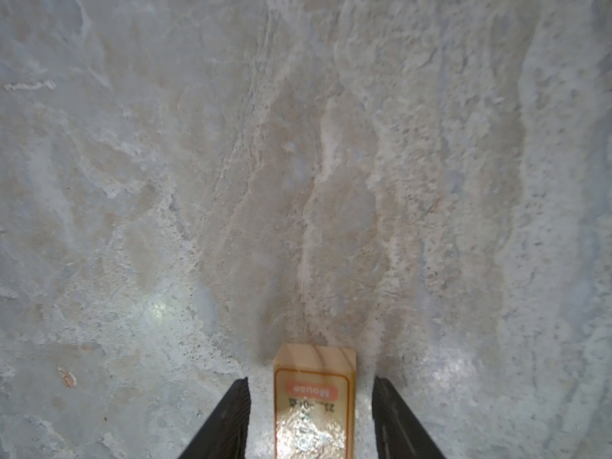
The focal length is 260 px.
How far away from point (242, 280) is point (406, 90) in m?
0.09

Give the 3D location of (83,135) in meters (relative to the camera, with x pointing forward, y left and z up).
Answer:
(0.115, 0.095, 0.037)

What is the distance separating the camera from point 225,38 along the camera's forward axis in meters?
0.10

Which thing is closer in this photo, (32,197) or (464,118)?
(464,118)

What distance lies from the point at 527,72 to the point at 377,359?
0.337 ft

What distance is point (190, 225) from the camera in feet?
0.35

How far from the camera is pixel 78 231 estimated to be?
11.9 cm

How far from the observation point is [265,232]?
0.10 metres

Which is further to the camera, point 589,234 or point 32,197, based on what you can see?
point 32,197

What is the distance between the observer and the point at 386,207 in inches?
3.66

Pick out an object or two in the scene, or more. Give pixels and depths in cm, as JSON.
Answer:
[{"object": "labelled tan block", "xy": [314, 406], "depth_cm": 8.5}]

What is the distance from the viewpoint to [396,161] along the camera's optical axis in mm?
91

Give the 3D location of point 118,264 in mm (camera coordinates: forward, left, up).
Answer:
(116, 84, -15)

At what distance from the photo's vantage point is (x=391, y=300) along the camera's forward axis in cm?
9.4

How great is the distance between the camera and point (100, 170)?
114mm

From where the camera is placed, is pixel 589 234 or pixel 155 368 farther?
pixel 155 368
